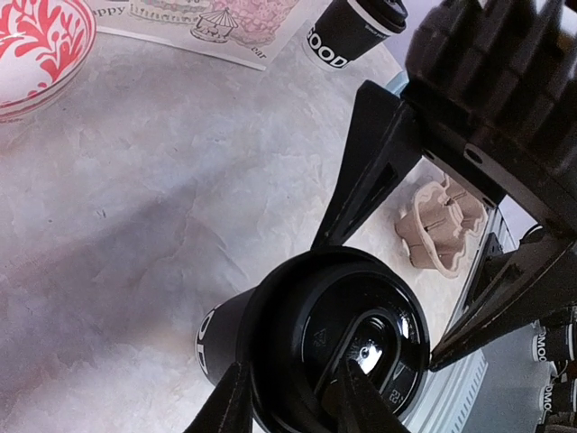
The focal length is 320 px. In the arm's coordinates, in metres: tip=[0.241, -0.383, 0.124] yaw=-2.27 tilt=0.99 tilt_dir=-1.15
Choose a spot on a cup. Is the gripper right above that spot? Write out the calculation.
Cup: at (353, 26)
Where the gripper would land: (293, 374)
Error right in the picture ≈ 0.112 m
Error up in the picture ≈ 0.316 m
Picture right, in the arm's axes = (cos(yaw), sin(yaw)) = (cos(-2.27), sin(-2.27)) = (-0.644, -0.765)
Picture up, in the arm's axes = (-sin(yaw), cos(yaw)) = (0.765, -0.644)
Move = error right × picture right + error up × picture up = 0.112 × (-0.644, -0.765) + 0.316 × (0.765, -0.644) = (0.170, -0.289) m
Goal = tip + move = (0.241, -0.383) + (0.170, -0.289) = (0.411, -0.672) m
Length of the move = √(0.170² + (-0.289)²) = 0.335 m
Lined up (within 0.02 m)? 0.335 ≥ 0.02, so no
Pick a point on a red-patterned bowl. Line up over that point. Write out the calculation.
Red-patterned bowl: at (47, 35)
Where the gripper would land: (293, 374)
Error right in the picture ≈ -0.154 m
Error up in the picture ≈ 0.199 m
Picture right, in the arm's axes = (cos(yaw), sin(yaw)) = (cos(-2.27), sin(-2.27)) = (-0.644, -0.765)
Picture up, in the arm's axes = (-sin(yaw), cos(yaw)) = (0.765, -0.644)
Move = error right × picture right + error up × picture up = -0.154 × (-0.644, -0.765) + 0.199 × (0.765, -0.644) = (0.251, -0.010) m
Goal = tip + move = (0.241, -0.383) + (0.251, -0.010) = (0.492, -0.393) m
Length of the move = √(0.251² + (-0.010)²) = 0.251 m
Lined up before moving (within 0.02 m)? 0.251 ≥ 0.02, so no
